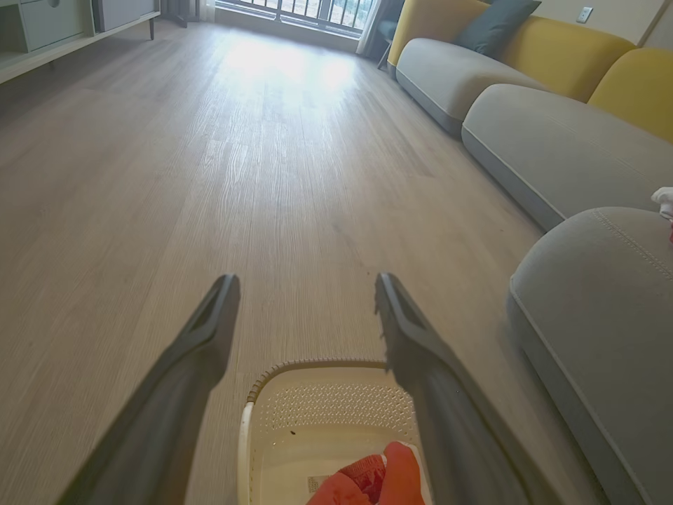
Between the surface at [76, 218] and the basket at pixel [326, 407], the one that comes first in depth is the basket at pixel [326, 407].
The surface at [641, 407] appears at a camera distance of 0.49 metres.
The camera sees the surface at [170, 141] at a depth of 1.16 metres.
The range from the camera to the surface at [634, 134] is 1.19 metres.
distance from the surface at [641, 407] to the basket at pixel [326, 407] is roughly 0.44 metres
